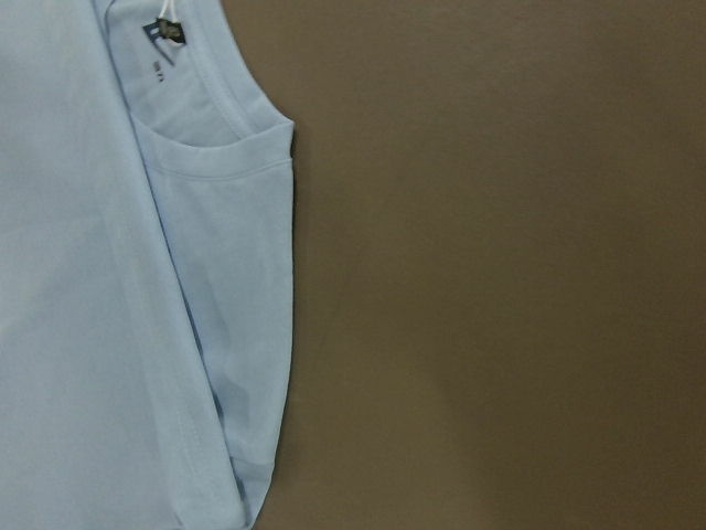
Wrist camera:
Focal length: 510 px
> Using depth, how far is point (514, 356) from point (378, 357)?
6.0 centimeters
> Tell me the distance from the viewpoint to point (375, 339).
23.5 centimeters
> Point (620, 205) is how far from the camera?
21.0 centimeters
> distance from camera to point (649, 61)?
21.1 centimeters
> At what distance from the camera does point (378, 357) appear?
23.4 centimeters
